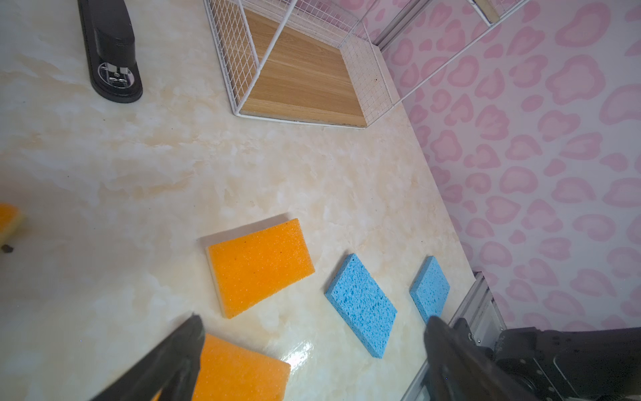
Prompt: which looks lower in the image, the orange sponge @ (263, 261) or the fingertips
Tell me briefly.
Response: The fingertips are lower in the image.

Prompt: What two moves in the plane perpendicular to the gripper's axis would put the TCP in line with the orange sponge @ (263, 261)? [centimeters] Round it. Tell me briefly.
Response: The gripper should go 5cm left and 8cm down.

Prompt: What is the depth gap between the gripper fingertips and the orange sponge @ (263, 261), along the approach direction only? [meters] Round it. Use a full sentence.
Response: The along-axis distance from the fingertips to the orange sponge @ (263, 261) works out to 0.14m.

